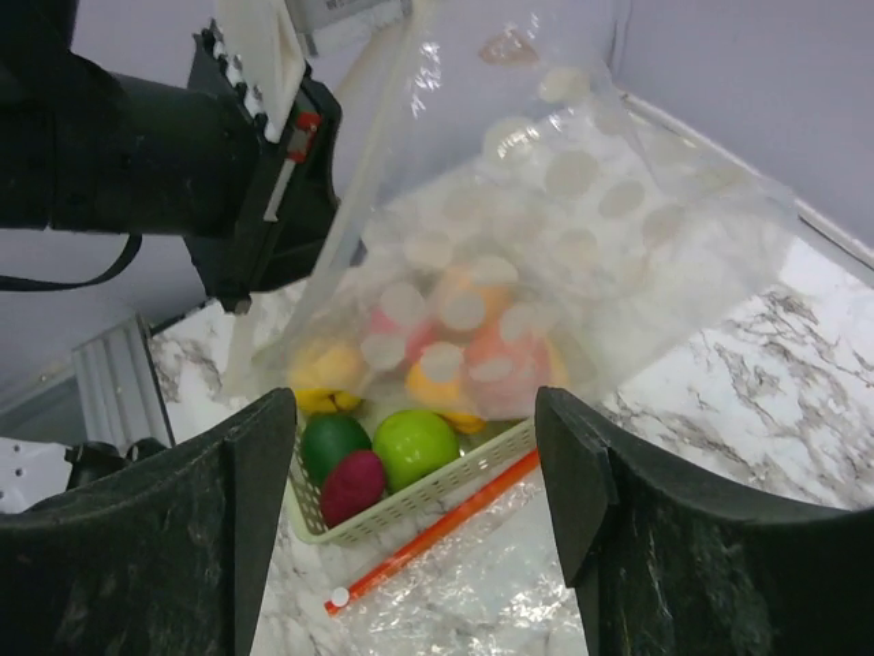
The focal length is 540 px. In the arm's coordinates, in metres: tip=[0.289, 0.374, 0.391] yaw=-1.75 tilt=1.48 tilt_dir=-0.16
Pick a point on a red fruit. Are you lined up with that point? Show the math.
Red fruit: at (353, 485)
Going straight down, the gripper lands at: (508, 596)
Gap right in the picture ~ -0.109 m
Gap up in the picture ~ 0.071 m
Picture right, in the arm's axes = (cos(yaw), sin(yaw)) = (cos(-1.75), sin(-1.75)) = (-0.178, -0.984)
Picture up, in the arm's axes = (-sin(yaw), cos(yaw)) = (0.984, -0.178)
Move = gap right * picture right + gap up * picture up = -0.109 * (-0.178, -0.984) + 0.071 * (0.984, -0.178) = (0.089, 0.095) m
Target = tip + move = (0.289, 0.374) + (0.089, 0.095) = (0.378, 0.469) m
Distance to move = sqrt(0.089**2 + 0.095**2) = 0.130 m
Lined up (within 0.02 m)? 0.130 >= 0.02, so no
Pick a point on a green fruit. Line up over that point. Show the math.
Green fruit: at (332, 436)
Going straight down, the gripper lands at: (508, 596)
Gap right in the picture ~ -0.144 m
Gap up in the picture ~ 0.129 m
Picture right, in the arm's axes = (cos(yaw), sin(yaw)) = (cos(-1.75), sin(-1.75)) = (-0.178, -0.984)
Picture up, in the arm's axes = (-sin(yaw), cos(yaw)) = (0.984, -0.178)
Move = gap right * picture right + gap up * picture up = -0.144 * (-0.178, -0.984) + 0.129 * (0.984, -0.178) = (0.153, 0.119) m
Target = tip + move = (0.289, 0.374) + (0.153, 0.119) = (0.442, 0.493) m
Distance to move = sqrt(0.153**2 + 0.119**2) = 0.194 m
Lined up before moving (within 0.02 m)? 0.194 >= 0.02, so no
